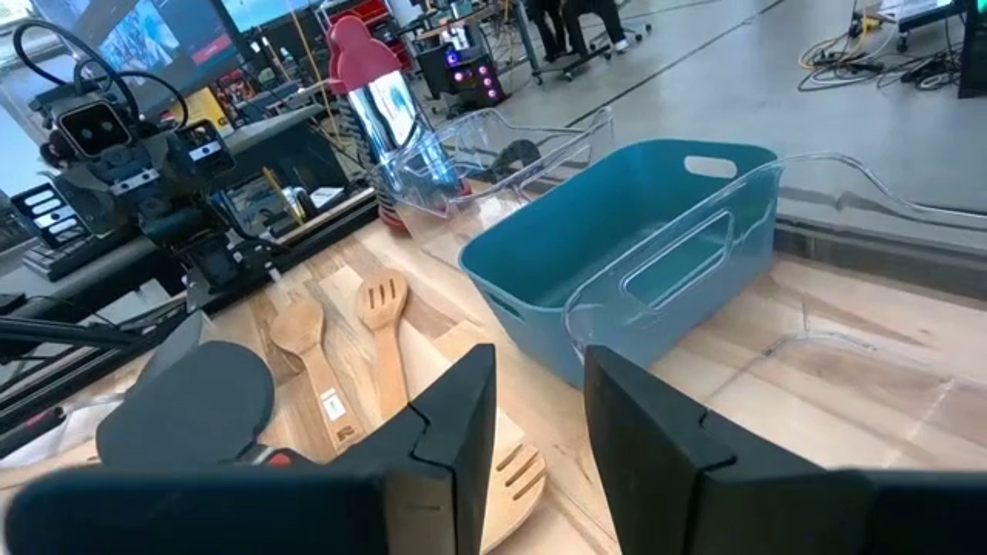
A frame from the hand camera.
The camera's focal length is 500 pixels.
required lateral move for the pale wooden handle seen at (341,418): left
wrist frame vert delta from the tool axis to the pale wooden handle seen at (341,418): down by 173 mm
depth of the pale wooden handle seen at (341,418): 377 mm
